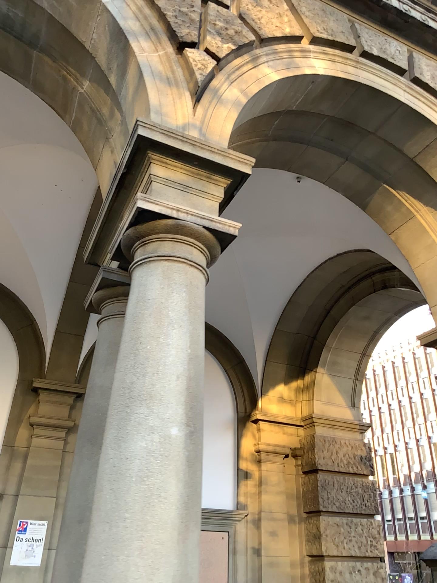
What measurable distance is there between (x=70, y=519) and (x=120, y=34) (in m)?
2.55

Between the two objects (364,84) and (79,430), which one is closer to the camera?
(79,430)

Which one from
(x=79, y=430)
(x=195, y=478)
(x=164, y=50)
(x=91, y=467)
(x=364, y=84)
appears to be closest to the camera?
(x=195, y=478)

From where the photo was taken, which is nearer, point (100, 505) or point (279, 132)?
point (100, 505)

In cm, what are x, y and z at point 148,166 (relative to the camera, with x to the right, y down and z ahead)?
(-34, -57, 233)

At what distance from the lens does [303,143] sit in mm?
4094

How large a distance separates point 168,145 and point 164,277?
0.67m

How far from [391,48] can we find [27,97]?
2.82m

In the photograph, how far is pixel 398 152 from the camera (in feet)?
13.2

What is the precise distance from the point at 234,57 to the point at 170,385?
213 cm

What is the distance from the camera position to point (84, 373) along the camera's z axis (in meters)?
2.66

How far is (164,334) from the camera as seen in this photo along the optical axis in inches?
77.6

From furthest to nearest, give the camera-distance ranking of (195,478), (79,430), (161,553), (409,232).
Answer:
1. (409,232)
2. (79,430)
3. (195,478)
4. (161,553)

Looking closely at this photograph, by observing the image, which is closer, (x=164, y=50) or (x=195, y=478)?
(x=195, y=478)

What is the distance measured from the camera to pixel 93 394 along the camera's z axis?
8.27ft

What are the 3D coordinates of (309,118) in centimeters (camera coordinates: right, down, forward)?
(73, -133, 385)

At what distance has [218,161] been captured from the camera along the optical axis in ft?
7.87

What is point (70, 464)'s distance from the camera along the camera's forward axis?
2.38 meters

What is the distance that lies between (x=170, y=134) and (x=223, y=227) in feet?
1.76

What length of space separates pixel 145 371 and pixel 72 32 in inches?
91.0

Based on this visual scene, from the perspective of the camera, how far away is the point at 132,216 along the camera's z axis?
223 cm

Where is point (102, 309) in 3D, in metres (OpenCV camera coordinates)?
(-0.67, 0.14, 2.82)

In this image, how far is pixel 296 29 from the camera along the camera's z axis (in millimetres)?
3389
